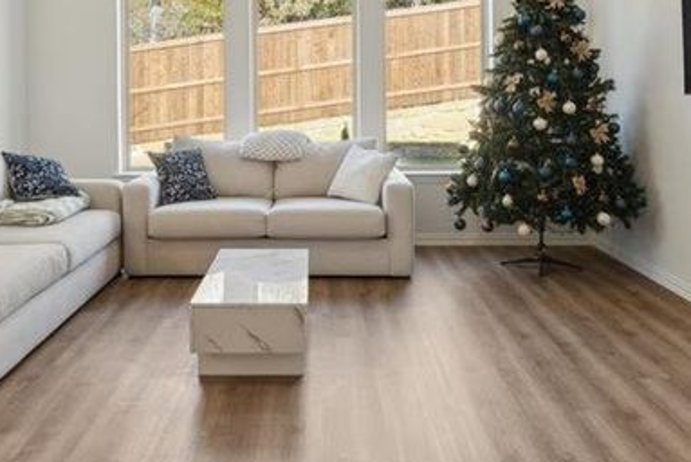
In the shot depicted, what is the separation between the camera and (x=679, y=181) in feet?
16.7

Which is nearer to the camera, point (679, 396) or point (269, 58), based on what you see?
point (679, 396)

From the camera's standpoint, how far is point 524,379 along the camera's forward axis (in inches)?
145

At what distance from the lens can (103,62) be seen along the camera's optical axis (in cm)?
651

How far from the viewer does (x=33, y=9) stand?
6.42 m

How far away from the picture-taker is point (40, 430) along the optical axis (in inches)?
123

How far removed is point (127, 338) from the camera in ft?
13.9

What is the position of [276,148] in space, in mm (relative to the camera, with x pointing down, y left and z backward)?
(-628, 518, -6087)

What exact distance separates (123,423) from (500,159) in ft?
10.9

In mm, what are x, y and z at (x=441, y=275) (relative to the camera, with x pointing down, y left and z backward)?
(270, -635, -5675)

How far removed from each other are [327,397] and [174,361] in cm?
83

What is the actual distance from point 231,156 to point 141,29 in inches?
57.7

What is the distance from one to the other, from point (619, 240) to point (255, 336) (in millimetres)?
3534

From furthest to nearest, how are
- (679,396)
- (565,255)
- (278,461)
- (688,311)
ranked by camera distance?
1. (565,255)
2. (688,311)
3. (679,396)
4. (278,461)

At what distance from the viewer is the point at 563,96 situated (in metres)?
5.55

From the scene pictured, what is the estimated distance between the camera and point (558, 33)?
560 cm

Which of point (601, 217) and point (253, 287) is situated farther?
point (601, 217)

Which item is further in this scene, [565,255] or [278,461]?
[565,255]

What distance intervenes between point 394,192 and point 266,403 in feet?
7.97

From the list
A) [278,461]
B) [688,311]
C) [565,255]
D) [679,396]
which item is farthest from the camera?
[565,255]

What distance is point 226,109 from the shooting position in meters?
6.68

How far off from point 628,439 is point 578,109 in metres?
2.97

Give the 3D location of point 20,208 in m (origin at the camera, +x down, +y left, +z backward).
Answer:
(-0.15, 1.95, -4.87)
